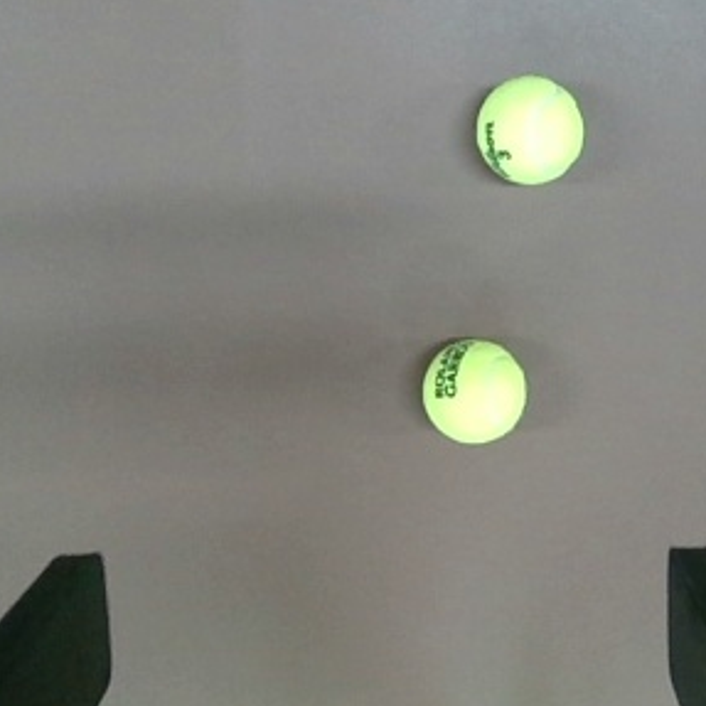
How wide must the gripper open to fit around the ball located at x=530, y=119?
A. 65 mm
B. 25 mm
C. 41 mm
A
